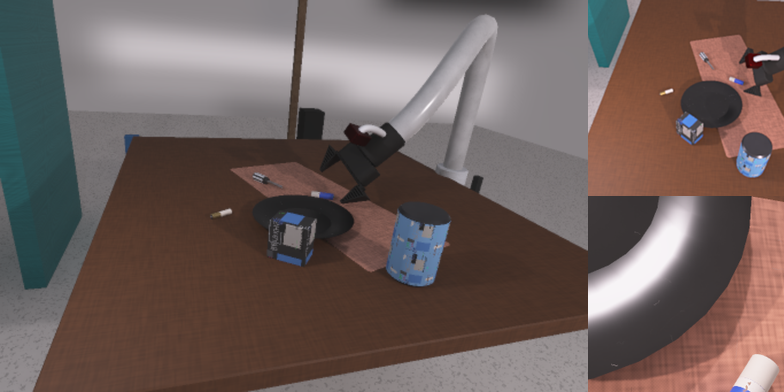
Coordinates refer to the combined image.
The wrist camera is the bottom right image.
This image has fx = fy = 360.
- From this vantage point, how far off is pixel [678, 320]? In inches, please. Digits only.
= 6
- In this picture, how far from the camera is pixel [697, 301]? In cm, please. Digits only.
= 15
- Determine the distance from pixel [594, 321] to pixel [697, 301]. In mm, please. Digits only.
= 41
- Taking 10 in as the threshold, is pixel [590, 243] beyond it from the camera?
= No.
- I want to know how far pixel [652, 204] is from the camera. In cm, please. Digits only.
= 18
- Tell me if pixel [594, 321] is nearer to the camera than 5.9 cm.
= No.
